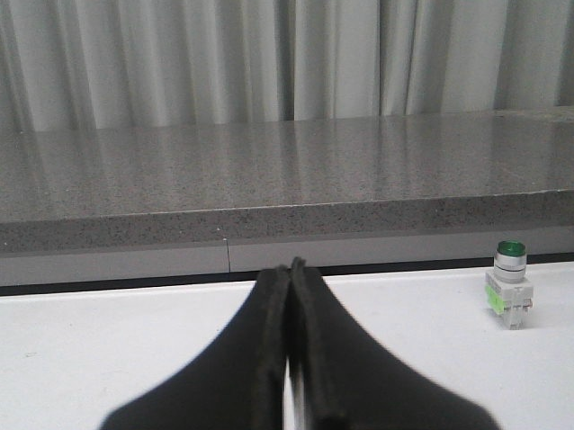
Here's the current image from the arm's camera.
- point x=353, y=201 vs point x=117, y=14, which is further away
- Point x=117, y=14 is further away.
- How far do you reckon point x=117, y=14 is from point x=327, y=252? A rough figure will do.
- Straight line: 841 millimeters.
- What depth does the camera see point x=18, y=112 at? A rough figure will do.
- 1111 millimeters, roughly.
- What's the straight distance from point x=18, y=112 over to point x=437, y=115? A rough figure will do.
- About 1046 millimeters, straight-line.
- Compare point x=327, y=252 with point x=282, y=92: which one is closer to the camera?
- Point x=327, y=252 is the nearer one.
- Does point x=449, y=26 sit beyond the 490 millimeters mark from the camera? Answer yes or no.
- yes
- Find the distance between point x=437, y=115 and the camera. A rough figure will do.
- The depth is 1076 millimeters.
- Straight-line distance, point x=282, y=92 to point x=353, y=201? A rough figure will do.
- About 659 millimeters.
